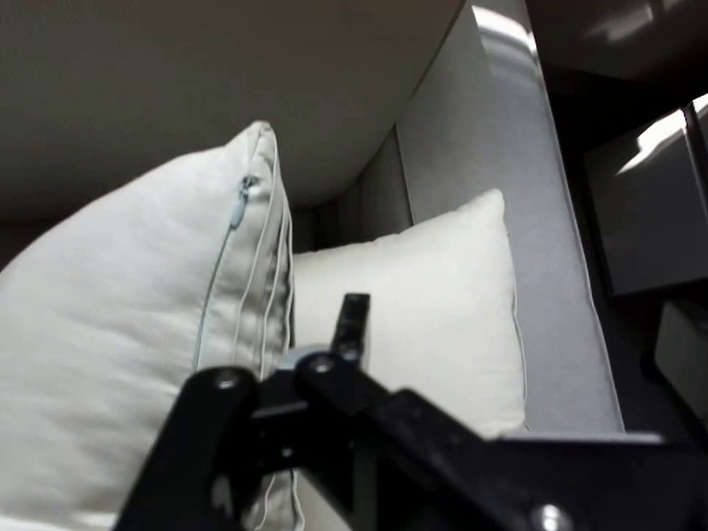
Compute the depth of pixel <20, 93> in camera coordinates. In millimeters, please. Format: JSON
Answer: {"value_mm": 334}
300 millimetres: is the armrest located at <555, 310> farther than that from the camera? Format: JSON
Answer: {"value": true}
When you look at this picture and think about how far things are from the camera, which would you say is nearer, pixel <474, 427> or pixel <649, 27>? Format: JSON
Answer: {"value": "pixel <474, 427>"}
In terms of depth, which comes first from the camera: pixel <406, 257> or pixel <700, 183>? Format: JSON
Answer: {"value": "pixel <406, 257>"}
